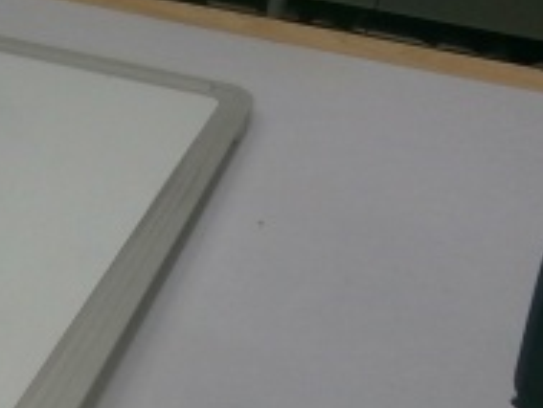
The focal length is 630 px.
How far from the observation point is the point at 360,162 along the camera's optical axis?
318mm

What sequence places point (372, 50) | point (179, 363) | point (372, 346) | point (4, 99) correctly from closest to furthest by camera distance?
1. point (179, 363)
2. point (372, 346)
3. point (4, 99)
4. point (372, 50)

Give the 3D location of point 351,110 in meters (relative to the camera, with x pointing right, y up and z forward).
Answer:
(0.042, 0.051, 0.363)

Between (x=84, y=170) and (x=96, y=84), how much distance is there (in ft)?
0.266

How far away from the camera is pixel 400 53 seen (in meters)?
0.496

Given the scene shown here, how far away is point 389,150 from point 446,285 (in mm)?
98

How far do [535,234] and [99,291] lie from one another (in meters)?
0.190

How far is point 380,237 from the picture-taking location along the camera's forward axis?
10.70 inches

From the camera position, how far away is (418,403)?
0.203m

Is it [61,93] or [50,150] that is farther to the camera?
[61,93]

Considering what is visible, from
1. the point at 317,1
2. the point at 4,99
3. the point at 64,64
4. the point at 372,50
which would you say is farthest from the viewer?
the point at 317,1

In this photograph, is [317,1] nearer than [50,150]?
No

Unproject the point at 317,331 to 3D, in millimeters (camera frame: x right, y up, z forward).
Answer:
(15, -44, 220)

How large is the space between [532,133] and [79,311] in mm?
275

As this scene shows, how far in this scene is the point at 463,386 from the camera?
21.3cm

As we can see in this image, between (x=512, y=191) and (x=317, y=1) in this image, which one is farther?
(x=317, y=1)

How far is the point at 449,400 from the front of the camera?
0.207 m

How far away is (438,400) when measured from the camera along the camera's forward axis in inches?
8.10

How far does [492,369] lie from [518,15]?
5.398 feet

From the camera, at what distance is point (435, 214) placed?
29.2cm

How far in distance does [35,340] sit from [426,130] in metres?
0.242

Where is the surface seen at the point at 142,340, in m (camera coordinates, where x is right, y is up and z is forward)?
(-0.043, -0.045, 0.201)

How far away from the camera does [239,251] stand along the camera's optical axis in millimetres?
247
